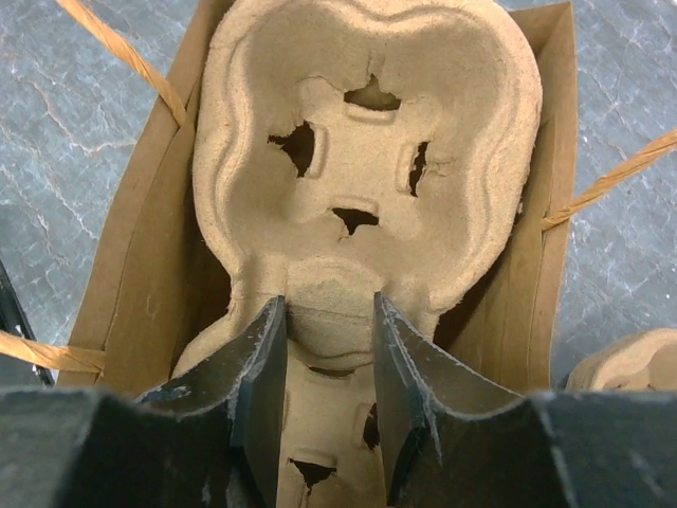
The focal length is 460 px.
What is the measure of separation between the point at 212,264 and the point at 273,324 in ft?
0.246

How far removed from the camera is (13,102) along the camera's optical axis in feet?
1.366

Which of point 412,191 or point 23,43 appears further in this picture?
point 23,43

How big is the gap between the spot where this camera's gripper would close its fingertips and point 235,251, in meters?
0.037

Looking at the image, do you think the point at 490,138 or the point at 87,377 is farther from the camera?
the point at 490,138

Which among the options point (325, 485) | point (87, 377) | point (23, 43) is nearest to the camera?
point (87, 377)

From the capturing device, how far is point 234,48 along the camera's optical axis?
5.64 inches

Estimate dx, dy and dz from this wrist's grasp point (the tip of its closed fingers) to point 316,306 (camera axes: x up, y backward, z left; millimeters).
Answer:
(0, -3, 5)

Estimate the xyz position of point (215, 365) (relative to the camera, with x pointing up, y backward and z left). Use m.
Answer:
(-0.022, -0.090, 0.024)

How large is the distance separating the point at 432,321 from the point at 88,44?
1.479 ft

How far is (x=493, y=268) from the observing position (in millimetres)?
158

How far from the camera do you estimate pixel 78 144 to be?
16.13 inches

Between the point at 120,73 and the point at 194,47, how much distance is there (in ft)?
1.142

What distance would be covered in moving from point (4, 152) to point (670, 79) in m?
0.644

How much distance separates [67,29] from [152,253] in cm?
42.4

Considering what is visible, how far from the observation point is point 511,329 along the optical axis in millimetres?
143

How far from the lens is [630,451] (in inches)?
1.24

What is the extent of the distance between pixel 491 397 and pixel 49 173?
44.2 cm

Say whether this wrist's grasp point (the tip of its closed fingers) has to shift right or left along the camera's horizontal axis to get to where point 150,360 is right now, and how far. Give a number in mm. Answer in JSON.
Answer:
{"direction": "left", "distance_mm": 58}

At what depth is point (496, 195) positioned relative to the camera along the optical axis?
143 mm

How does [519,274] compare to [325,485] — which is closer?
[519,274]

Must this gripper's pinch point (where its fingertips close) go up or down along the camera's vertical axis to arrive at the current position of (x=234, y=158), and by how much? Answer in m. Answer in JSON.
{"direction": "up", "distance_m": 0.049}

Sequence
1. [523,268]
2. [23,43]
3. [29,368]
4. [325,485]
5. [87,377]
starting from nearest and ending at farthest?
[87,377] → [523,268] → [325,485] → [29,368] → [23,43]

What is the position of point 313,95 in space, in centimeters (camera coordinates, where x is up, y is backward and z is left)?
(6.0, -17.4, 0.9)

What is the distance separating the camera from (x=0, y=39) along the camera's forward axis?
43.1 cm

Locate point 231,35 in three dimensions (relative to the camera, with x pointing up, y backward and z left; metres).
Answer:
(0.068, -0.142, 0.033)

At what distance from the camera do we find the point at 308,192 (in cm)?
18.5
